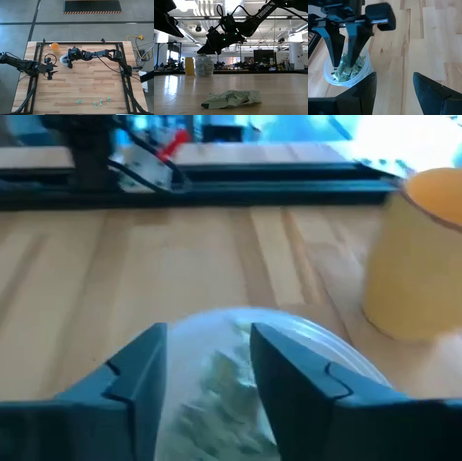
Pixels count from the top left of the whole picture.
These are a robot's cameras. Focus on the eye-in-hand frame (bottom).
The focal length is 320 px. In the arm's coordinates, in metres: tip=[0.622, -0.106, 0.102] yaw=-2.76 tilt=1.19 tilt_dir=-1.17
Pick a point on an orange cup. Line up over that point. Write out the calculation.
Orange cup: at (444, 250)
Where the gripper would land: (215, 382)
Gap right in the picture: about 0.128 m
Gap up in the picture: about 0.068 m
Picture right, in the arm's axes = (cos(yaw), sin(yaw)) = (cos(-2.76), sin(-2.76)) = (-0.928, -0.372)
Picture up, in the arm's axes = (-sin(yaw), cos(yaw)) = (0.372, -0.928)
Move = gap right * picture right + gap up * picture up = 0.128 * (-0.928, -0.372) + 0.068 * (0.372, -0.928) = (-0.093, -0.111) m
Goal = tip + move = (0.622, -0.106) + (-0.093, -0.111) = (0.529, -0.217) m
Length of the move = sqrt((-0.093)^2 + (-0.111)^2) = 0.145 m
Lined up already (within 0.02 m)? 0.145 >= 0.02, so no
